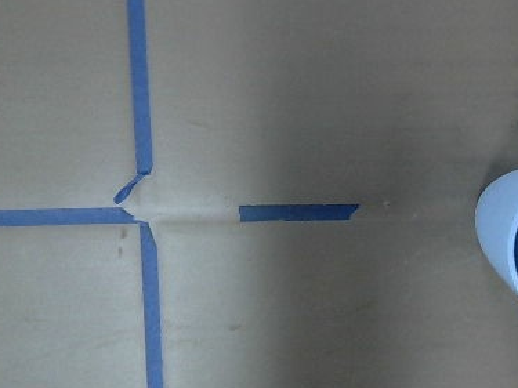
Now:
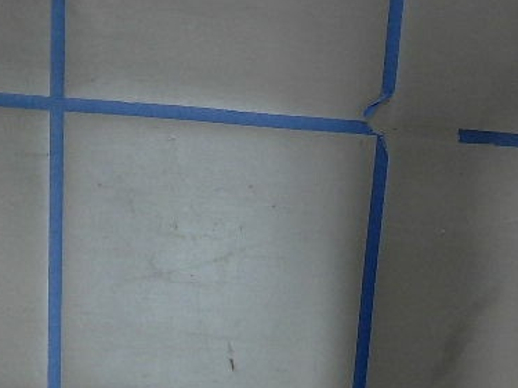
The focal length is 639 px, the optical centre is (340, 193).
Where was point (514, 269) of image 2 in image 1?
[331, 366]
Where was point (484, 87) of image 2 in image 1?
[261, 153]
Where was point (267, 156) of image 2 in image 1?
[8, 261]
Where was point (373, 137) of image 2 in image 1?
[134, 225]
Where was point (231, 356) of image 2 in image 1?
out of view
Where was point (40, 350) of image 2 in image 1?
out of view
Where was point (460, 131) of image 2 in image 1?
[241, 209]
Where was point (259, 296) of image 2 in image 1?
out of view
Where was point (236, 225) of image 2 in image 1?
out of view
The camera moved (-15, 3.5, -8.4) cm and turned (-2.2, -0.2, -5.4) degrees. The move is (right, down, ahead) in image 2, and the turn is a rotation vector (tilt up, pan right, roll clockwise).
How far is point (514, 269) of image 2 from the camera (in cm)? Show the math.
Match in image 1: (331, 366)
Lens distortion: small
Without the rotation = (331, 366) rotated by (2.2, 0.2, 5.4) degrees = (318, 338)
Disparity in x = 318 − 514 = -196 px
Pixels from centre = 318 − 340 = -22 px
Depth = (focal length × move right − pixels from centre × move ahead) / disparity = (639 × (-15) − (-22) × (-8.4)) / (-196) = (-9585 − 184.8) / (-196) = -9769.8 / (-196) = 49.8 cm
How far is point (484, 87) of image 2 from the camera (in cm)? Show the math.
Match in image 1: (261, 153)
Lens distortion: small
Without the rotation = (261, 153) rotated by (2.2, 0.2, 5.4) degrees = (268, 121)
Disparity in x = 268 − 484 = -216 px
Pixels from centre = 268 − 340 = -72 px
Depth = (focal length × move right − pixels from centre × move ahead) / disparity = (639 × (-15) − (-72) × (-8.4)) / (-216) = (-9585 − 604.8) / (-216) = -10189.8 / (-216) = 47.2 cm
